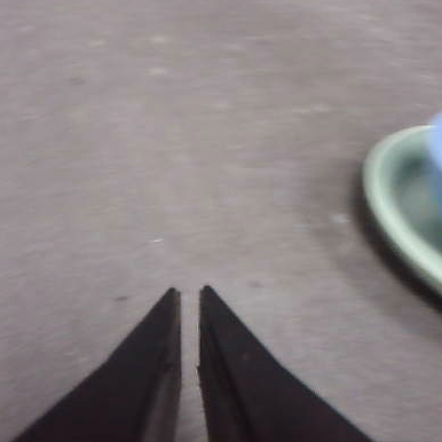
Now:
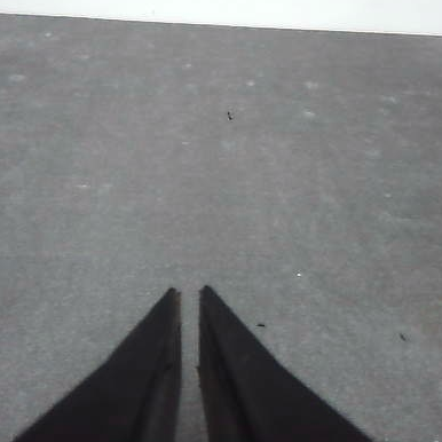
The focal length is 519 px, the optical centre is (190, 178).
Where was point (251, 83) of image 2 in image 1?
[97, 42]
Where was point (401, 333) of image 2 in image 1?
[252, 282]
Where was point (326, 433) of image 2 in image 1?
on the gripper
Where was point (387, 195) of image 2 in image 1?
[236, 146]
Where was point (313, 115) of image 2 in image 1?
[162, 71]
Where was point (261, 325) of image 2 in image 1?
[124, 298]
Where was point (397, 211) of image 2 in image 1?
[246, 161]
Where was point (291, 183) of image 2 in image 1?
[144, 147]
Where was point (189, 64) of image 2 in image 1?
[28, 27]
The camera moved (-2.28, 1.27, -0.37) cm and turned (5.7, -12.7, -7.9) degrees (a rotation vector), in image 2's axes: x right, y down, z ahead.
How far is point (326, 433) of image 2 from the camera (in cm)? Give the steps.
Same point in image 1: it moves with the camera, so can't triangulate
Depth by eye ~ 6.9 cm
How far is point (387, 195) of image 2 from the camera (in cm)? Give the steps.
Same point in image 1: (236, 146)
Lens distortion: small
With the camera's turn undone = (236, 146) rotated by (-5.7, 12.7, 7.9) degrees = (357, 213)
Shift in x = 357 - 387 = -30 px
Pixels from centre = 357 - 190 = 167 px
Depth = (focal length * move right - pixels from centre * move ahead) / shift = (519 * (-2.28) - 167 * (-0.37)) / (-30) = (-1183.32 - (-61.79)) / (-30) = -1121.53 / (-30) = 37.4 cm
